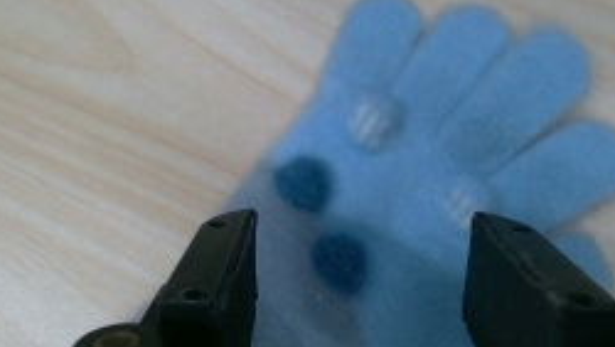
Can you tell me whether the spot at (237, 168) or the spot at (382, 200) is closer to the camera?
the spot at (382, 200)
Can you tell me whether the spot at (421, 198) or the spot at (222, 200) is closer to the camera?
the spot at (421, 198)
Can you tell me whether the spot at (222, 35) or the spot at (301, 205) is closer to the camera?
the spot at (301, 205)
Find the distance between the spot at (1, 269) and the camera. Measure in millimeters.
approximately 137mm
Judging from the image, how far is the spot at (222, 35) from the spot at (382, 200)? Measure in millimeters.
approximately 70mm
